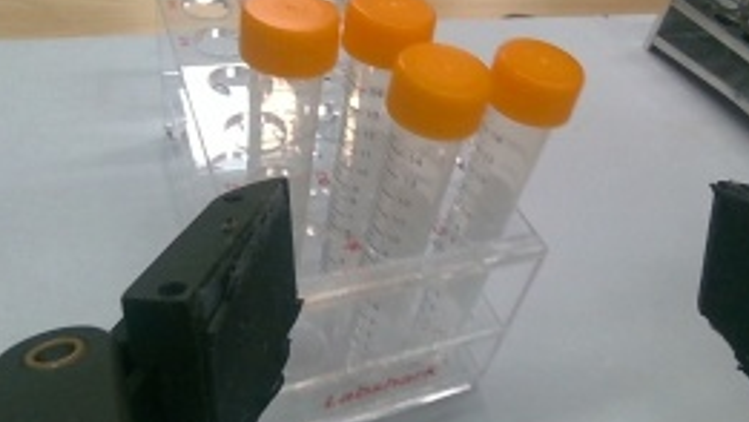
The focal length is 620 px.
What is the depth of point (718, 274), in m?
0.10
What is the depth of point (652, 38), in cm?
43.4
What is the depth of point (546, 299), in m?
0.25
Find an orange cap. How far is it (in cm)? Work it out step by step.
Position in the image: (291, 18)
Endpoints: (242, 33), (337, 33)
Span in pixels = 337 − 242 = 95 px
Real span ≈ 1.9 cm
Depth = focal length × real span ÷ span in pixels = 620 × 1.9 ÷ 95 = 12.4 cm
